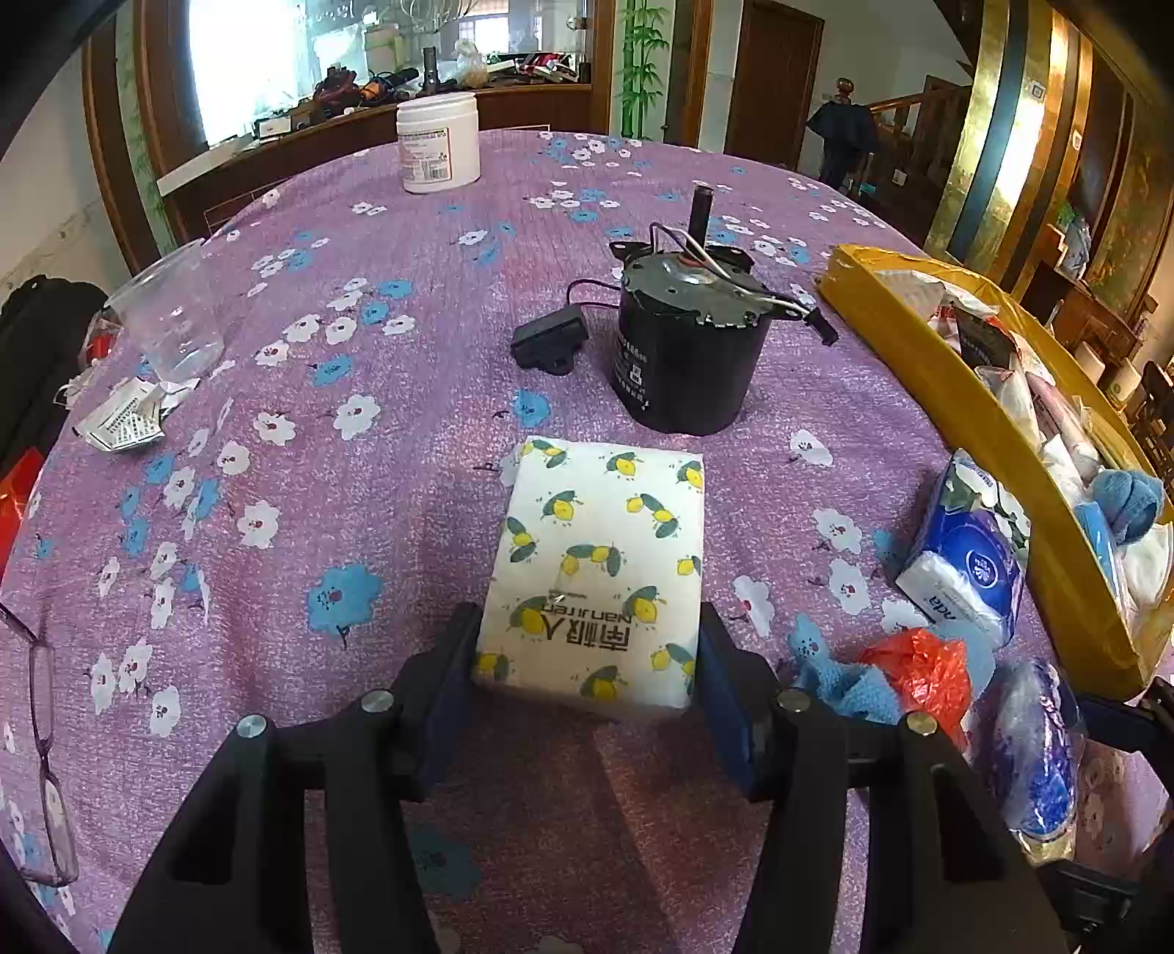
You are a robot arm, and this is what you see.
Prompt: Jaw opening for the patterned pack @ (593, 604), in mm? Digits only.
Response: 52

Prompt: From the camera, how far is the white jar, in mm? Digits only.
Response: 312

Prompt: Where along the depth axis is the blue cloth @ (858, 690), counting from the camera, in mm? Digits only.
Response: 90

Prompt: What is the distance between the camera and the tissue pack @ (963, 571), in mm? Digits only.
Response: 113

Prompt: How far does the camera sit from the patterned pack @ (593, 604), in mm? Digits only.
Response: 105

